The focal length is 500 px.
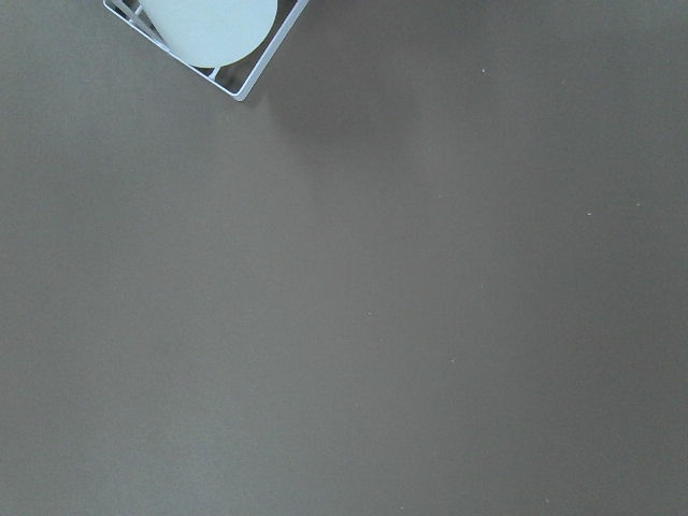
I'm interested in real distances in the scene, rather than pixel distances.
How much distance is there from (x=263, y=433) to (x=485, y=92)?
12.45 inches

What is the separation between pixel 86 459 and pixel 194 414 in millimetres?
100

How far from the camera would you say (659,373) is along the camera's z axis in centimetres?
37.6

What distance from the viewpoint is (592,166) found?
0.374 metres

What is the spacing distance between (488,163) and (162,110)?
0.259 meters

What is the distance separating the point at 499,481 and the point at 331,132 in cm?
30.0

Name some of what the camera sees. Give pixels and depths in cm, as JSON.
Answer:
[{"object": "cup rack", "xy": [251, 83], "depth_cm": 38.7}]

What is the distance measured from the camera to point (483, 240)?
1.254 feet

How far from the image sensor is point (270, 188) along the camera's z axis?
1.289 feet

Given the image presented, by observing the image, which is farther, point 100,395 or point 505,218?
point 100,395

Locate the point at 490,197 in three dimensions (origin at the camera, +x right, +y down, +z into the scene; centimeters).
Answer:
(11.1, -4.9, 38.1)

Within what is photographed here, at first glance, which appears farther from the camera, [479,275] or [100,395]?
[100,395]

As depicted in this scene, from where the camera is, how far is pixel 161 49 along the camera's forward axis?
0.396 metres

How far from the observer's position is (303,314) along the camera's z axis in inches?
15.52

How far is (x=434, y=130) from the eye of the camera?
1.254 feet

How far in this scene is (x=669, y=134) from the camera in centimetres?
36.9

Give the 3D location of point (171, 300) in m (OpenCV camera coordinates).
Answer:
(-0.139, 0.032, 0.402)
